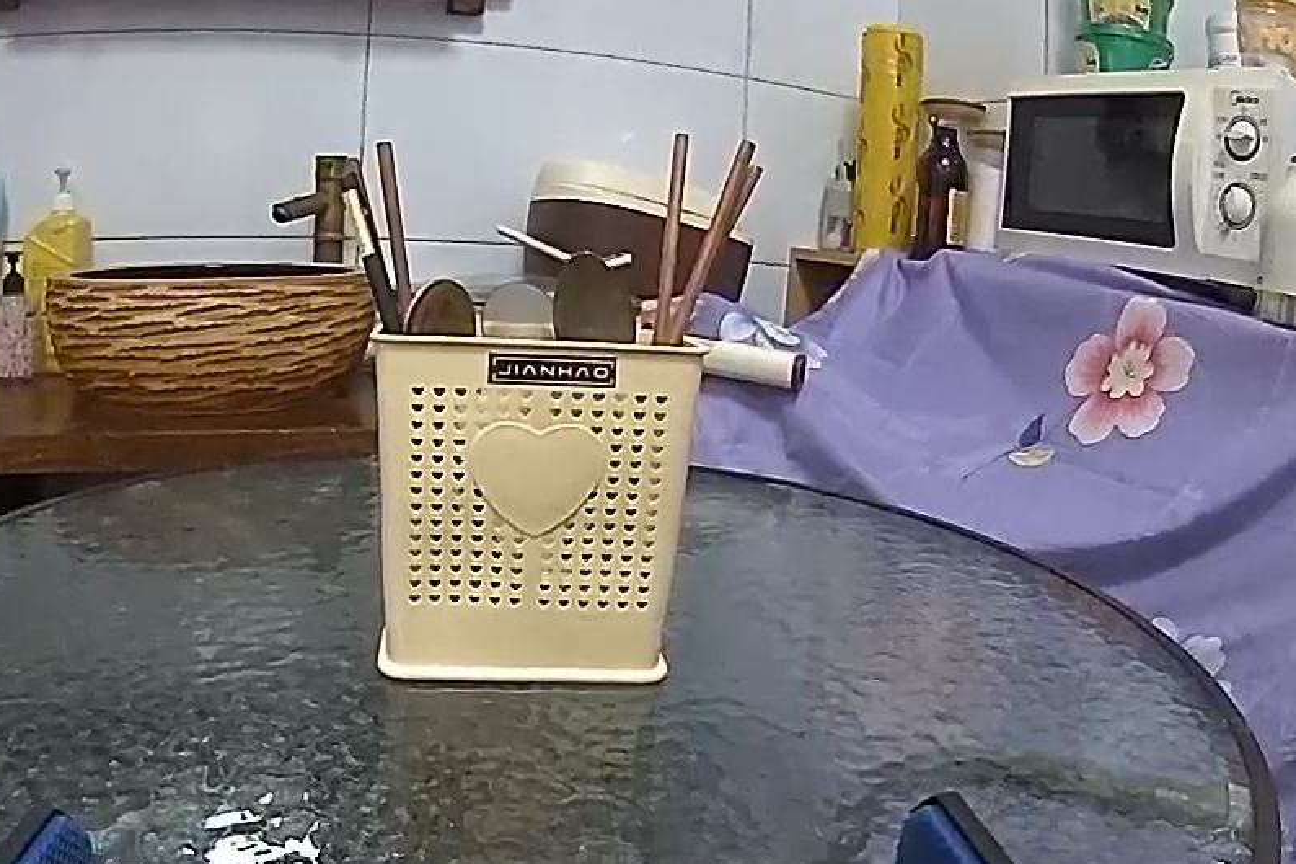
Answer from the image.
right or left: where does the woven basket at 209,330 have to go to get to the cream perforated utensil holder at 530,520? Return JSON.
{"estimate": "right"}
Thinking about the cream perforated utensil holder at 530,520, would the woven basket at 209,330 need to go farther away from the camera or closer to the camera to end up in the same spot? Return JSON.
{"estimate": "closer"}
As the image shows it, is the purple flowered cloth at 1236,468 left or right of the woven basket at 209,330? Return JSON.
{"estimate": "right"}
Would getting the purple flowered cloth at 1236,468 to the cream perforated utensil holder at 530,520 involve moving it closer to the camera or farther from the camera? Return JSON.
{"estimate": "closer"}
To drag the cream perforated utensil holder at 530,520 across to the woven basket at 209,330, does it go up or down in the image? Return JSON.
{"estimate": "up"}
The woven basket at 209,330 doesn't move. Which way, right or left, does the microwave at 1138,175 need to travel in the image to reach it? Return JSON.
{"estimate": "left"}
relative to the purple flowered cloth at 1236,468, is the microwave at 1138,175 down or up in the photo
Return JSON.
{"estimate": "up"}
